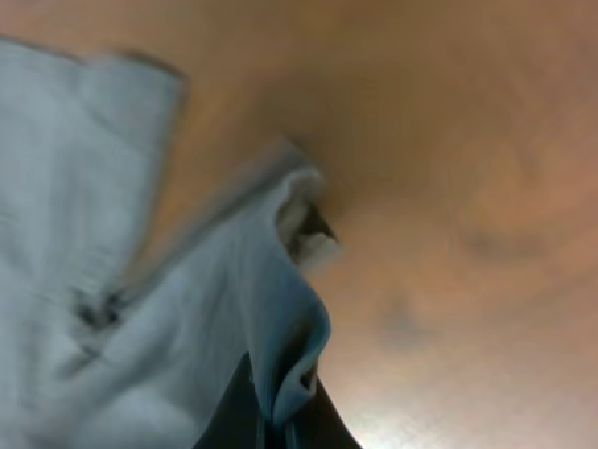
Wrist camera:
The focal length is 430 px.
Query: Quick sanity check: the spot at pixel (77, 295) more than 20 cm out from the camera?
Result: Yes.
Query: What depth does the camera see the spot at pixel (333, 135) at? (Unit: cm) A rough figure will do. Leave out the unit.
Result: 32
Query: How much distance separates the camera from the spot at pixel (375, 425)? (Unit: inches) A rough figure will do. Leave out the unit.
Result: 11
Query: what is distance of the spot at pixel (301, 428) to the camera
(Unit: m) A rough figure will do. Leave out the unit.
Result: 0.06
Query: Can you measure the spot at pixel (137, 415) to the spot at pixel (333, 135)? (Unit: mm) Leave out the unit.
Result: 257
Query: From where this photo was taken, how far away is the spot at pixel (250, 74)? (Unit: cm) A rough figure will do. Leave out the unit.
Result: 34
